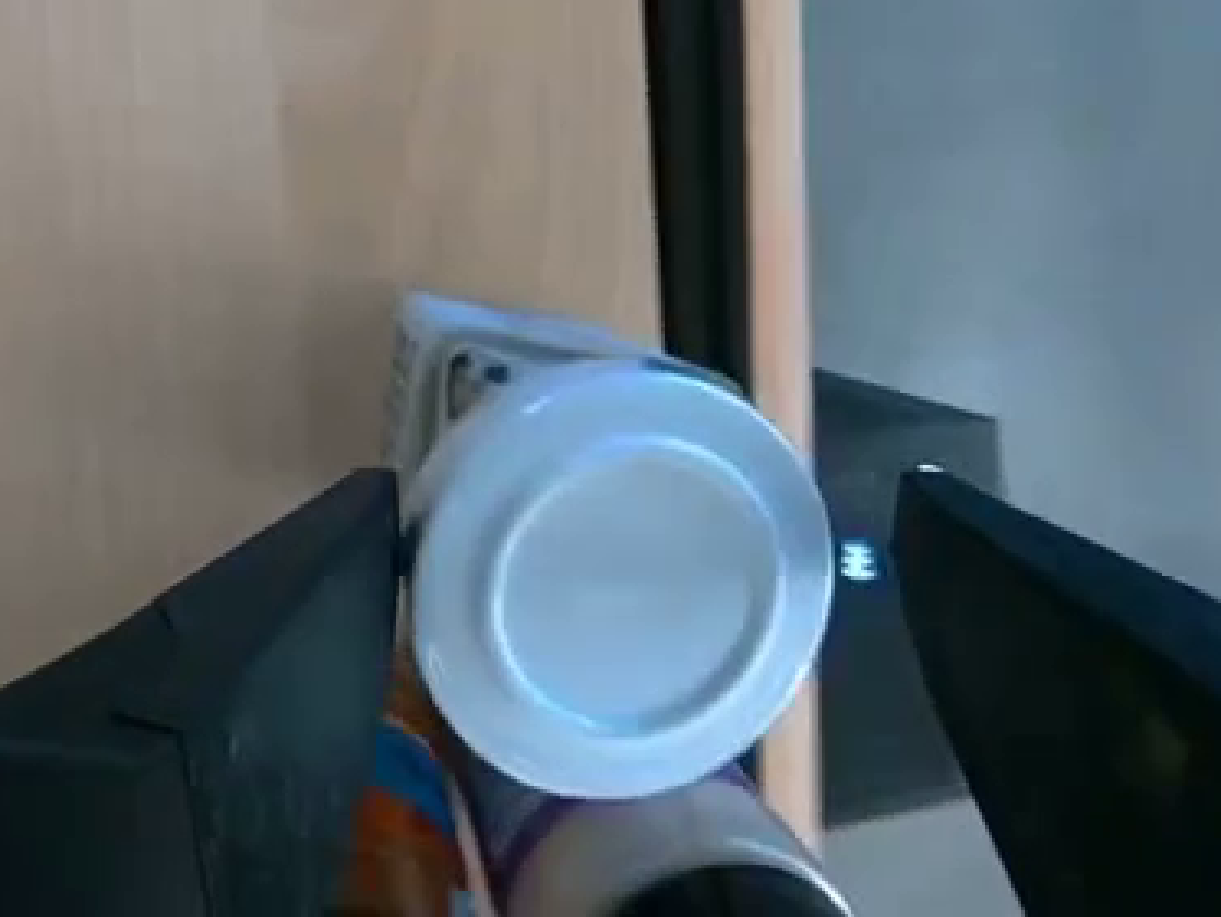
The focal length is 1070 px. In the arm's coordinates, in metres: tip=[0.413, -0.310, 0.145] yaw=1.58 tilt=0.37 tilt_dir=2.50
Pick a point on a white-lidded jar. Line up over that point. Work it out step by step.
White-lidded jar: at (620, 578)
Spot straight below the gripper: (646, 513)
Error right in the image ≈ -0.004 m
Error up in the image ≈ -0.006 m
Image right, in the arm's axes = (cos(yaw), sin(yaw)) = (cos(1.58), sin(1.58)) = (-0.009, 1.000)
Image up, in the arm's axes = (-sin(yaw), cos(yaw)) = (-1.000, -0.009)
Move = error right × image right + error up × image up = -0.004 × (-0.009, 1.000) + (-0.006) × (-1.000, -0.009) = (0.006, -0.004) m
New position = tip + move = (0.413, -0.310) + (0.006, -0.004) = (0.419, -0.314) m
Length of the move = √(0.006² + (-0.004)²) = 0.007 m
Already lined up (within 0.02 m)? 0.007 < 0.02, so yes
